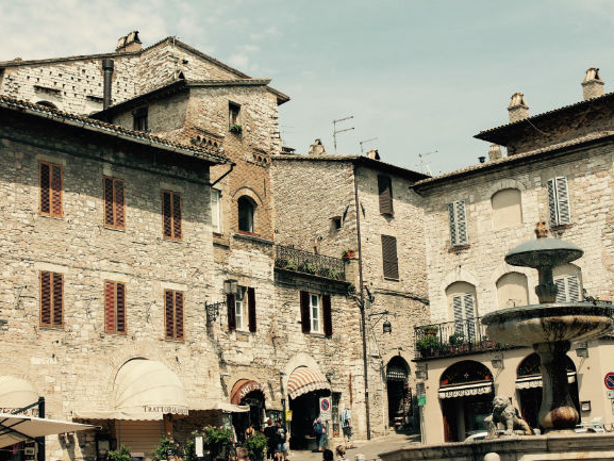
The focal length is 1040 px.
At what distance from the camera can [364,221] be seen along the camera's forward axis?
132 feet

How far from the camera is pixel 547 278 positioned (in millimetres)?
19571

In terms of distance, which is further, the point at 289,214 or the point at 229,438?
the point at 289,214

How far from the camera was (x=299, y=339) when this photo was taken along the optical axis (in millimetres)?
36125

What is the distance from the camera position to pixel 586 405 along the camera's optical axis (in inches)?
1240

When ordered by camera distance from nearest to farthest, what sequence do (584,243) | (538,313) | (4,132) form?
(538,313) < (4,132) < (584,243)

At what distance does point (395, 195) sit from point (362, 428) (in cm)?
980

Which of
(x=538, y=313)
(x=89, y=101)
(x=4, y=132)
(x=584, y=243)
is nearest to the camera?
(x=538, y=313)

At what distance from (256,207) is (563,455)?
2072cm

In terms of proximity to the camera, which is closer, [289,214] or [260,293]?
[260,293]

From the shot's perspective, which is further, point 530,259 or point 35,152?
point 35,152

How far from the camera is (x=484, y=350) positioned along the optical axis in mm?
34304

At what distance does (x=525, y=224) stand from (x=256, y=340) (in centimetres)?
996

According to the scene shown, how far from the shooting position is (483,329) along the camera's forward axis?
3574 cm

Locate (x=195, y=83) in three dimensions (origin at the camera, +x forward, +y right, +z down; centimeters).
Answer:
(3435, -369, -485)

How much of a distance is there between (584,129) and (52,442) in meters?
21.2

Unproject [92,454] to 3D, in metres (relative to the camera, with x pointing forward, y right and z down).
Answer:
(27.48, -5.68, 5.90)

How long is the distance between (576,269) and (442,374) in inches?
223

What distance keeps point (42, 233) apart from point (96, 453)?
19.6 feet

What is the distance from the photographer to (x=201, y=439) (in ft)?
87.6

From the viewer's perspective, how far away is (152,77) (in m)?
41.7

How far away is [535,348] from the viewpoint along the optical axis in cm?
1901

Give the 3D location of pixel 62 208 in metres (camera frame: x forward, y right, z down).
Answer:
(28.17, -6.62, -0.60)
